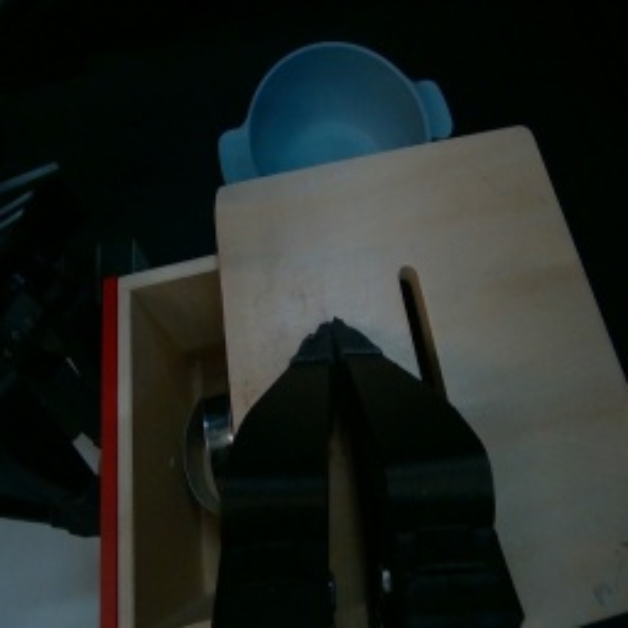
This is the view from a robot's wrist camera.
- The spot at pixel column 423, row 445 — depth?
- Close to 77 mm.
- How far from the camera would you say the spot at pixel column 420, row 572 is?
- It's roughly 68 mm from the lens.
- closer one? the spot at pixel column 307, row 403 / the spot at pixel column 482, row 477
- The spot at pixel column 482, row 477, by the look of it.
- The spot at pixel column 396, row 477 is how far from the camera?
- I'd estimate 73 mm.
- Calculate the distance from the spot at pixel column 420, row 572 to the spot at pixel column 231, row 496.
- Roughly 36 mm in a straight line.
